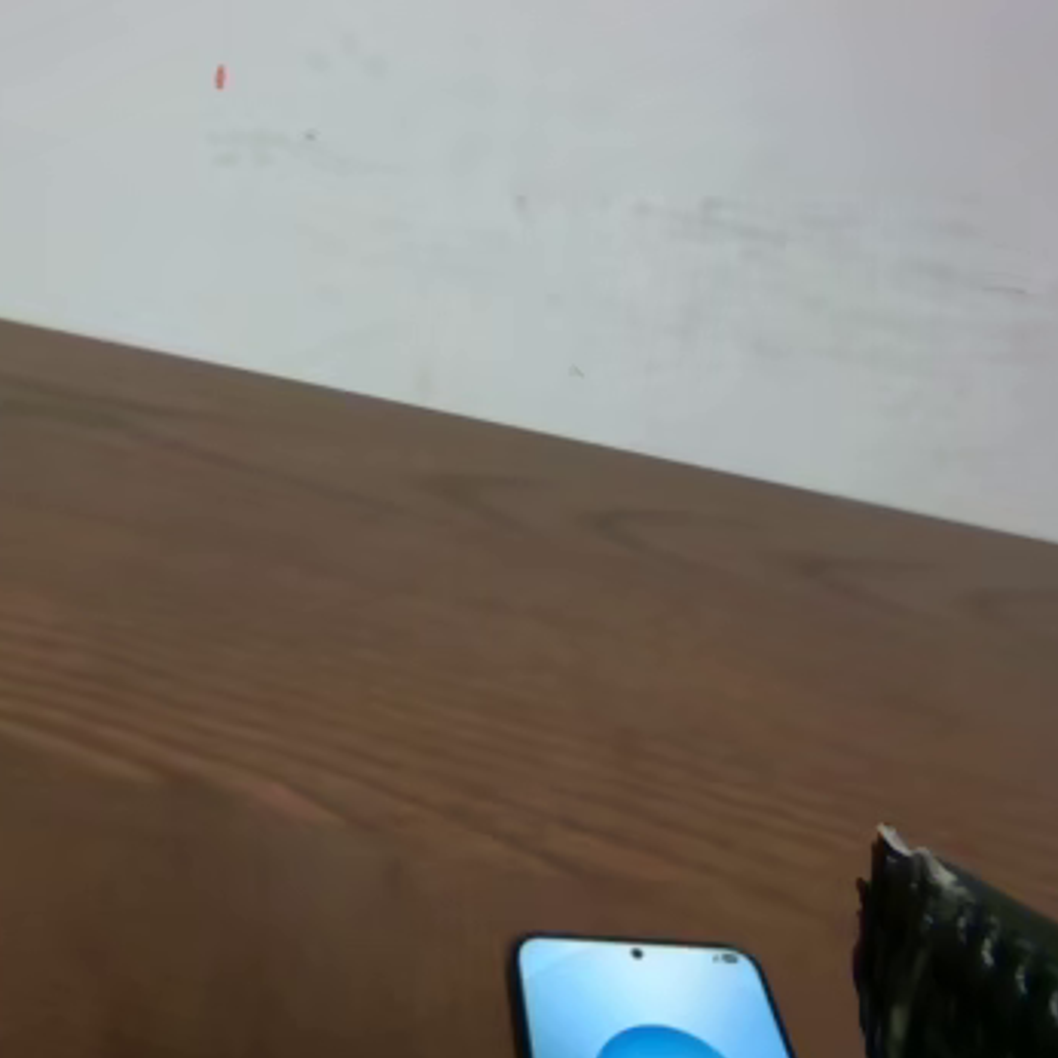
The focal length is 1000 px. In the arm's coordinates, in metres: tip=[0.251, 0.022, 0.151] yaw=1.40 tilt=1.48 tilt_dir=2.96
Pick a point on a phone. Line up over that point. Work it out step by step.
Phone: pixel (649, 1025)
Going straight down, the gripper lands: below the image
Error right in the image ≈ 0.095 m
Error up in the image ≈ 0.101 m
Image right, in the arm's axes = (cos(yaw), sin(yaw)) = (cos(1.40), sin(1.40)) = (0.170, 0.985)
Image up, in the arm's axes = (-sin(yaw), cos(yaw)) = (-0.985, 0.170)
Move = error right * image right + error up * image up = 0.095 * (0.170, 0.985) + 0.101 * (-0.985, 0.170) = (-0.083, 0.111) m
Goal = tip + move = (0.251, 0.022) + (-0.083, 0.111) = (0.168, 0.133) m
Distance to move = sqrt((-0.083)^2 + 0.111^2) = 0.139 m
Lined up to begin with (within 0.02 m)? 0.139 >= 0.02, so no
